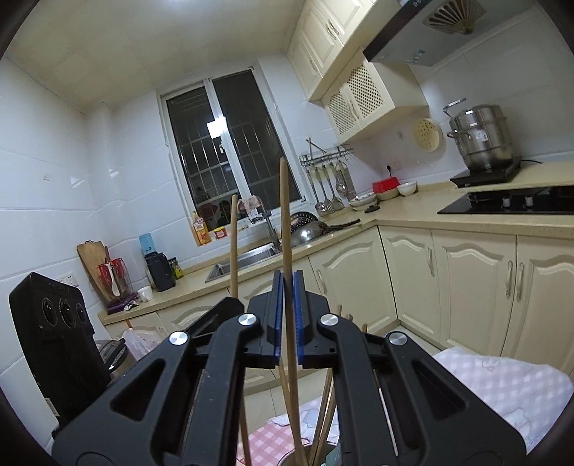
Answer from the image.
Does the gap between the lens and the point at (x=261, y=70) exceed 400 centimetres? nope
I'd like the distance from the camera to the point at (x=432, y=82). I need it in centimetres. No need to be exact. Answer in a sentence. The range from the camera to the point at (x=432, y=82) is 91 centimetres.
Depth-wise, how much farther is the point at (x=154, y=134) than the point at (x=342, y=250), in centimetres? No need to be exact. Answer in a sentence. The camera's distance to the point at (x=154, y=134) is greater than its distance to the point at (x=342, y=250) by 29 centimetres.
I need to know: is the point at (x=421, y=115) nearer the camera than the point at (x=454, y=362) is? nope
I need to know: is the point at (x=323, y=115) over 100 centimetres from the camera? yep
